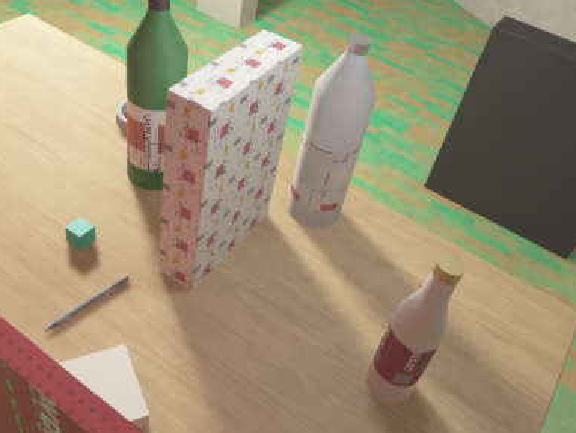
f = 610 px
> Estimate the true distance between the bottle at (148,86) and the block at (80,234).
around 22.9 cm
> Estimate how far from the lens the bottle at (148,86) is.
around 84.1 cm
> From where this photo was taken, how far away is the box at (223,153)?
around 71.7 cm
